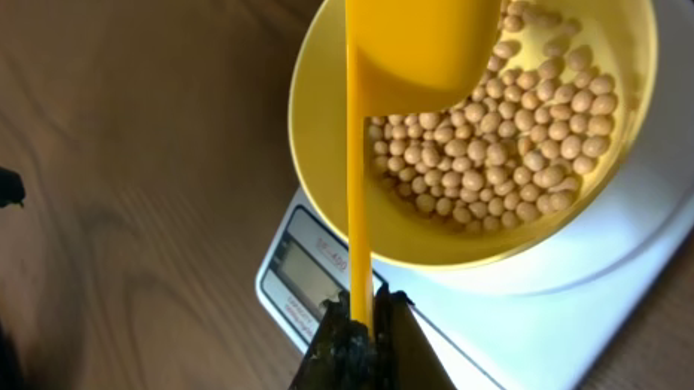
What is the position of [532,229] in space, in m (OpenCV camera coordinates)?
(0.059, 0.011, 0.153)

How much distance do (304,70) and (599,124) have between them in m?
0.104

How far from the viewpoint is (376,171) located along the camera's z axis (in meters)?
0.187

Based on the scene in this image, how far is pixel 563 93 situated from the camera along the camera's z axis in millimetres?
159

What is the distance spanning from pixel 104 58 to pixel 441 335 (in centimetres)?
41.9

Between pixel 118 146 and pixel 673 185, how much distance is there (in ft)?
1.316

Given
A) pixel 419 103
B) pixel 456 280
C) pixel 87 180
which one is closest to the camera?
pixel 419 103

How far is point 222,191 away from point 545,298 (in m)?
0.219

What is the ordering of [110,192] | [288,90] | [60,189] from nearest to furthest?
[288,90]
[110,192]
[60,189]

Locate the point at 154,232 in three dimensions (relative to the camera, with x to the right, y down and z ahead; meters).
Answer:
(-0.143, 0.028, 0.362)

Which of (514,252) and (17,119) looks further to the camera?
(17,119)

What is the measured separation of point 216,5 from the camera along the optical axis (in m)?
0.364

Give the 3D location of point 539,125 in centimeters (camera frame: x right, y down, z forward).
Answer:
(6.6, -2.4, 16.2)

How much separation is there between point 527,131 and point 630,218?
4.2cm

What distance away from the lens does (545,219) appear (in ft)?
0.511

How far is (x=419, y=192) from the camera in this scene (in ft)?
0.595

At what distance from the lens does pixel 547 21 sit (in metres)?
0.168

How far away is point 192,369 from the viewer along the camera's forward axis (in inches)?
12.29

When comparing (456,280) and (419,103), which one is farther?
(456,280)

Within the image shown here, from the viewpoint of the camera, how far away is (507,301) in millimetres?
183

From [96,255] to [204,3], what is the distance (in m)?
0.225

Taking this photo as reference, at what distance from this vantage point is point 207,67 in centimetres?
35.7
